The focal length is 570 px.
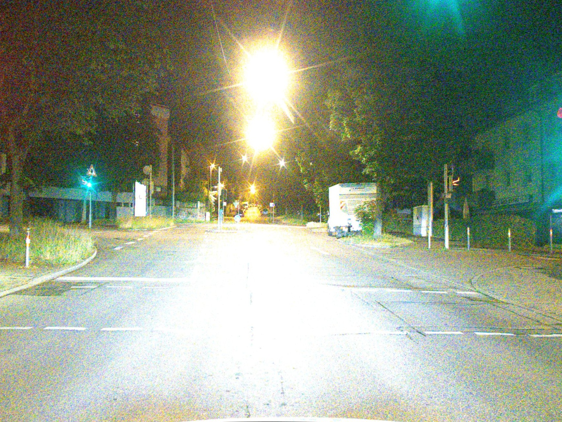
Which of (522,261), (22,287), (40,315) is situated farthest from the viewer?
(522,261)

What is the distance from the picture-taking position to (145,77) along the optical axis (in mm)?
19822

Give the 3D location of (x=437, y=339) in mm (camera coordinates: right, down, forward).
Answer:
(1921, 1503, 7017)

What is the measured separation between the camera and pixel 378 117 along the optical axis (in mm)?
26647

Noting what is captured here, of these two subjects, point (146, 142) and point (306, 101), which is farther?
point (146, 142)

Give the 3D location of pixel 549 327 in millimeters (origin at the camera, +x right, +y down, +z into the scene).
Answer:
(3719, 1541, 7947)

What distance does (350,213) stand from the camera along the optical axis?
31743 millimetres

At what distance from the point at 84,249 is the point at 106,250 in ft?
13.7

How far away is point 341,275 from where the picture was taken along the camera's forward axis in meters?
13.9

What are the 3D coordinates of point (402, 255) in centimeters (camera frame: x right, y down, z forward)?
(442, 153, 2074)

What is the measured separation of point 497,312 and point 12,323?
7.25 meters

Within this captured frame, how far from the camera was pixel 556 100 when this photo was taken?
35.5 meters

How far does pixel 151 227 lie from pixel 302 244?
1442 cm

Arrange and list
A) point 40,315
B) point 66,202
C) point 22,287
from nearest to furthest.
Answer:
point 40,315
point 22,287
point 66,202

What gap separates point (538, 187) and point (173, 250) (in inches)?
1055

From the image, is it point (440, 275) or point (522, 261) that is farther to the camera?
point (522, 261)

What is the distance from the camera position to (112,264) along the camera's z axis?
15790 millimetres

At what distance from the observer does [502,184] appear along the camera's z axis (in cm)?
4320

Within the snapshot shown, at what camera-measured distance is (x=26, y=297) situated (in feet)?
32.5

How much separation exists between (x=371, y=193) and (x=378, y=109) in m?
7.06

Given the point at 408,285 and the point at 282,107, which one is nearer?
the point at 408,285

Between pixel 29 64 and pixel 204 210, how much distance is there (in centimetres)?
6112

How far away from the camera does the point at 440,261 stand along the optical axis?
17.9 m
